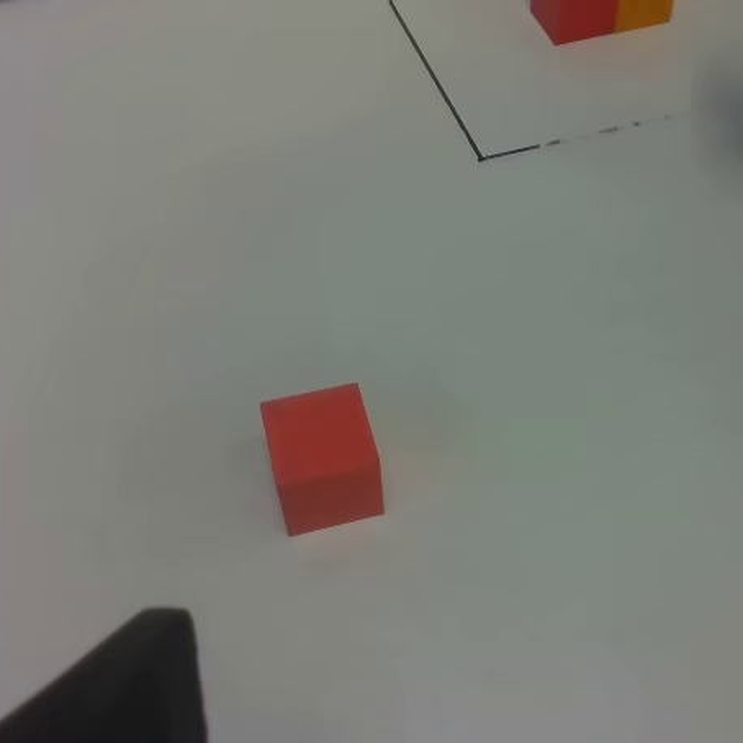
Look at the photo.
<question>For alignment with the red block at column 321, row 459, is a left correction of the hand required?
A) No B) Yes</question>
<answer>B</answer>
<question>Would moving the gripper 0.3m in its pointing direction leave it still before the red block at column 321, row 459?
A) No B) Yes</question>
<answer>A</answer>
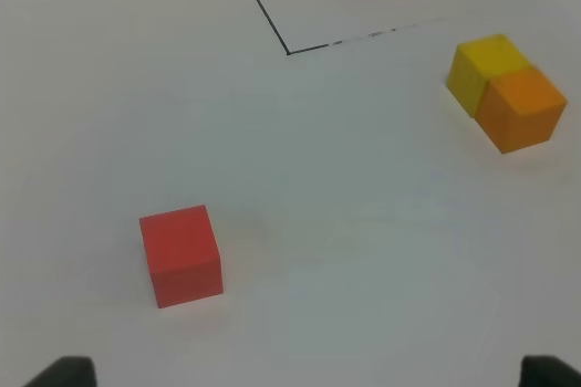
<question>For alignment with the red cube at column 182, row 257, is a left correction of the hand required?
A) No B) Yes</question>
<answer>B</answer>
<question>Would moving the gripper 0.1m in its pointing direction leave it still before the red cube at column 182, row 257?
A) No B) Yes</question>
<answer>B</answer>
